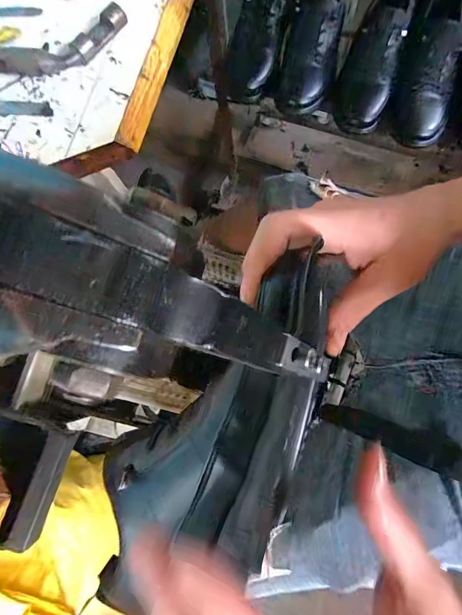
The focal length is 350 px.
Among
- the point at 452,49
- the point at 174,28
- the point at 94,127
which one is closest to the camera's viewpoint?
the point at 94,127

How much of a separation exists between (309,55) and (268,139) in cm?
56.1

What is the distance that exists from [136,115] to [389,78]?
48.3cm

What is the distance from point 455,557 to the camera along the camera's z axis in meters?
0.398

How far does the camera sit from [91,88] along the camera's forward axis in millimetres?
402

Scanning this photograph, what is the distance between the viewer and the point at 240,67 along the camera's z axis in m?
0.678

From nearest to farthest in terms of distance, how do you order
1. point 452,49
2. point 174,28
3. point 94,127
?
point 94,127 → point 174,28 → point 452,49

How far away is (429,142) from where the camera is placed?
601 millimetres

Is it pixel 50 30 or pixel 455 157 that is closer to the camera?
pixel 50 30

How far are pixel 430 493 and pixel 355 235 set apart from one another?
363 millimetres

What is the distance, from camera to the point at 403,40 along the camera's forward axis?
580 mm

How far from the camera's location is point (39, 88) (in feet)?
1.328

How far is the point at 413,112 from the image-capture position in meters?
0.600

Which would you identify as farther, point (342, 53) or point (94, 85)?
point (342, 53)

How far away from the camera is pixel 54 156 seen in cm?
38.7

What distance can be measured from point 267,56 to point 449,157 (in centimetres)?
39.1

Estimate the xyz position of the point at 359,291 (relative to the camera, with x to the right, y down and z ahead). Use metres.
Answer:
(0.081, -0.010, 0.212)

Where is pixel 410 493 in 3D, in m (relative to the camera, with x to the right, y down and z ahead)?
(0.212, 0.219, 0.401)

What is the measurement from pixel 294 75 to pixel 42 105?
1.559 feet

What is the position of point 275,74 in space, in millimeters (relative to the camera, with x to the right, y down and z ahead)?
(89, -455, 658)

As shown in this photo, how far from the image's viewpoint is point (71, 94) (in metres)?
0.403

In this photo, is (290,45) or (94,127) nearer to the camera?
(94,127)

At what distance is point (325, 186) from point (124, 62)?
34.3cm
